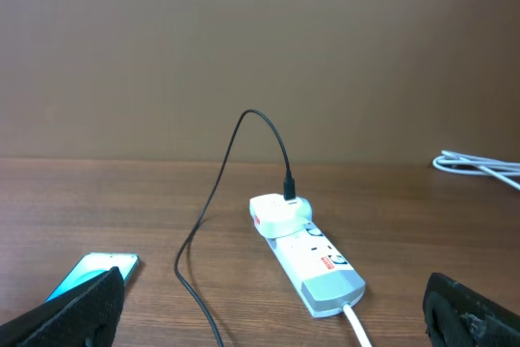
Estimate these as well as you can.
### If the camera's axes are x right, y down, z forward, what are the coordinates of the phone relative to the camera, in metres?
(-0.205, 0.105, 0.358)

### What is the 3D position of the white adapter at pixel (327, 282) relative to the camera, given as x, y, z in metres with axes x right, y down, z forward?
(0.054, 0.112, 0.316)

